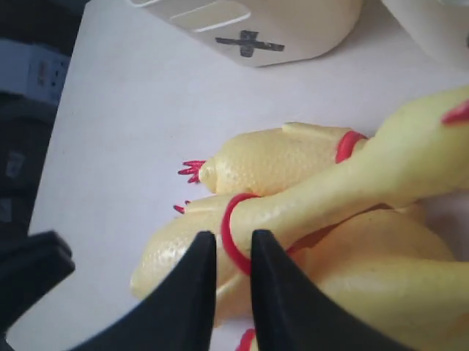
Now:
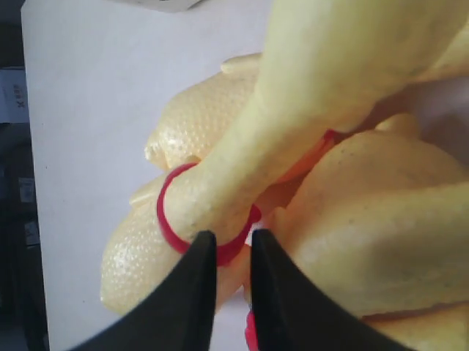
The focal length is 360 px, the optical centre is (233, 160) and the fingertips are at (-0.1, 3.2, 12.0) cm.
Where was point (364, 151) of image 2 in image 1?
[387, 223]
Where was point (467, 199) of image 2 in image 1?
[459, 272]
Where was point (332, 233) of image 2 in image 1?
[354, 276]
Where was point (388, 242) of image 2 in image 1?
[399, 291]
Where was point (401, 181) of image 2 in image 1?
[411, 251]
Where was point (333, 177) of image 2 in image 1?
[359, 235]
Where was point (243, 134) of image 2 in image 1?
[324, 187]
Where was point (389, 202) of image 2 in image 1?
[403, 263]
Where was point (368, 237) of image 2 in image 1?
[384, 284]
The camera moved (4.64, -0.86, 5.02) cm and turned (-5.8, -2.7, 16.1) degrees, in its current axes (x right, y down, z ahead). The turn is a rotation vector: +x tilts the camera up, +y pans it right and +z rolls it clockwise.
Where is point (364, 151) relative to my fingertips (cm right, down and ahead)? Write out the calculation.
In image 1: (387, 223)
Lens distortion: small
With the camera's turn undone = (387, 223) rotated by (5.8, 2.7, -16.1) degrees = (413, 139)
Parallax in x = 413 - 364 = 49 px
Pixels from centre = 413 - 233 = 180 px
Depth = (focal length · move right - pixels from centre · move ahead) / parallax = (360 · 4.64 - 180 · 5.02) / 49 = (1670.4 - 903.6) / 49 = 766.8 / 49 = 15.6 cm
Right of the camera = (x - centre x) · depth / focal length = (364 - 233) · 15.6 / 360 = 5.7 cm
Down from the camera = (y - centre y) · depth / focal length = (151 - 160) · 15.6 / 360 = -0.4 cm
Offset = (right, down, depth) - fingertips = (5.7, -0.4, 15.6) - (-0.1, 3.2, 12.0) = (5.8, -3.6, 3.6) cm
If I closed now, would that point be between the fingertips? no
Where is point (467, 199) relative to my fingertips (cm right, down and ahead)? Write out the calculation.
In image 1: (459, 272)
Lens distortion: small
With the camera's turn undone = (459, 272) rotated by (5.8, 2.7, -16.1) degrees = (497, 167)
Parallax in y = 167 - 199 = -32 px
Pixels from centre = 167 - 160 = 7 px
Depth = (focal length · move down - pixels from centre · move ahead) / parallax = (360 · (-0.86) - 7 · 5.02) / (-32) = (-309.6 - 35.14) / (-32) = -344.74 / (-32) = 10.8 cm
Right of the camera = (x - centre x) · depth / focal length = (467 - 233) · 10.8 / 360 = 7.0 cm
Down from the camera = (y - centre y) · depth / focal length = (199 - 160) · 10.8 / 360 = 1.2 cm
Offset = (right, down, depth) - fingertips = (7.0, 1.2, 10.8) - (-0.1, 3.2, 12.0) = (7.1, -2.0, -1.2) cm
If I closed now, would that point be between the fingertips? no
